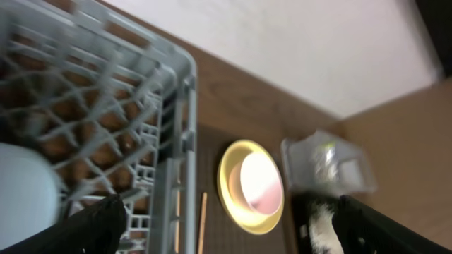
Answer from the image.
Q1. Estimate how far from the lens the bowl near (x=25, y=190) is. [m] Return JSON.
A1. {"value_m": 0.175}

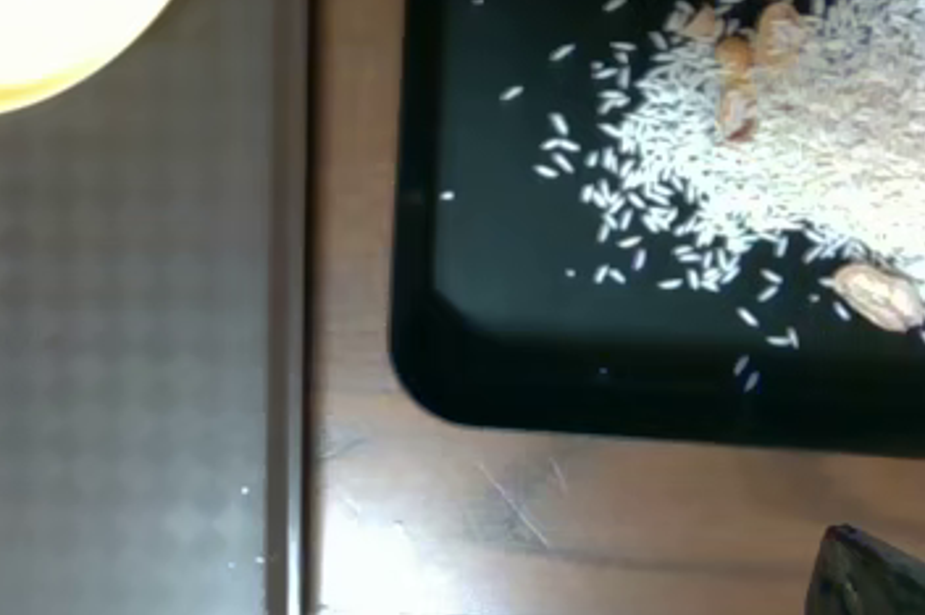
Q2. Estimate how far from the lens the black tray near (x=642, y=385) is. [m] Return JSON.
A2. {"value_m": 0.276}

